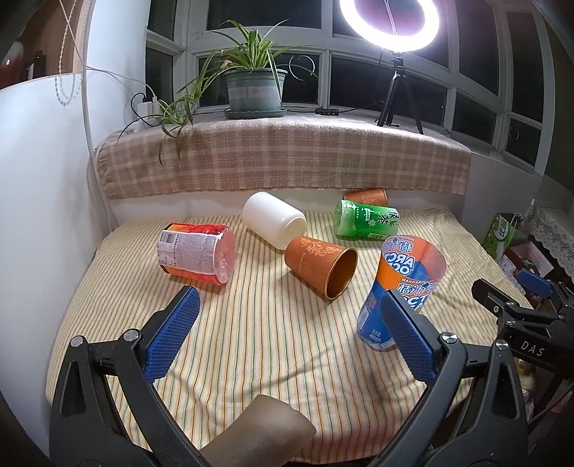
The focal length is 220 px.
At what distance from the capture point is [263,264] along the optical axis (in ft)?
1.12

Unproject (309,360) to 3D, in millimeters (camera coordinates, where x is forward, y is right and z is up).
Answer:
(209, 24, -145)

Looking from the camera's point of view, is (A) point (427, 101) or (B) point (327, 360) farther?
(A) point (427, 101)

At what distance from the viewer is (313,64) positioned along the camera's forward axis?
2.965 feet

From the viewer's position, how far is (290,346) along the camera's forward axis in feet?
0.74

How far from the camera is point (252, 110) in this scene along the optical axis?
1.421ft

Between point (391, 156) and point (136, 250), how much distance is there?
1.804 feet

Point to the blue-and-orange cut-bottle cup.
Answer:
(401,287)

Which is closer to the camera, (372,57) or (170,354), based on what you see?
(170,354)

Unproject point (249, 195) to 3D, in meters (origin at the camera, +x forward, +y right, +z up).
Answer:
(0.437, -0.076, 0.066)

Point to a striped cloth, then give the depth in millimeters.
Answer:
(250, 341), 229 millimeters

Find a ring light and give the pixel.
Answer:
(390, 25)

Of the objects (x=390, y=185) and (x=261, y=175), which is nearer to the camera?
(x=261, y=175)

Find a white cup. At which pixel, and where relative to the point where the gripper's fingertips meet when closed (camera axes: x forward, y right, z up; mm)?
(272, 219), offset (212, -23, 49)

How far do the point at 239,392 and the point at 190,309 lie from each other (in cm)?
14.9

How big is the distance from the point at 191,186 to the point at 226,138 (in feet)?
0.40

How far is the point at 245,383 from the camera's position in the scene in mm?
183

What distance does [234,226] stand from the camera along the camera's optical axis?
0.43m

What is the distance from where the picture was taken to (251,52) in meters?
0.36

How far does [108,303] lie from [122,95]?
54.0 centimetres

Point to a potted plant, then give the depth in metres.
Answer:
(254, 83), 0.398 metres

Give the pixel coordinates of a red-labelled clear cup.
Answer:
(197,251)

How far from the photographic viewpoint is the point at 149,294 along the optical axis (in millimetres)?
271
